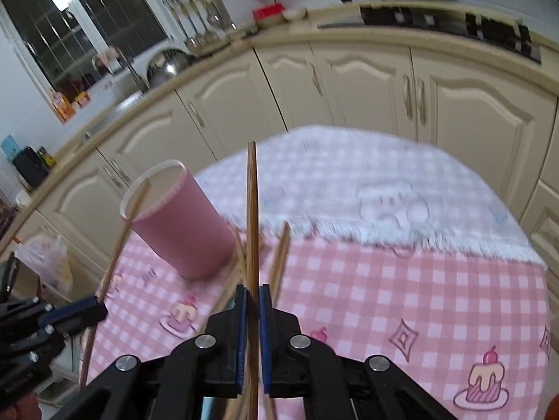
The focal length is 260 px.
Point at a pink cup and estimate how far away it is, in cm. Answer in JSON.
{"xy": [178, 222], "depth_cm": 22.6}
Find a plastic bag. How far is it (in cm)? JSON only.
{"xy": [43, 252], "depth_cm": 88.2}
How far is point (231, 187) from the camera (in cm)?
36.9
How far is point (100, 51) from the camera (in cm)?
110.7
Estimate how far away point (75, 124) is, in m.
1.226
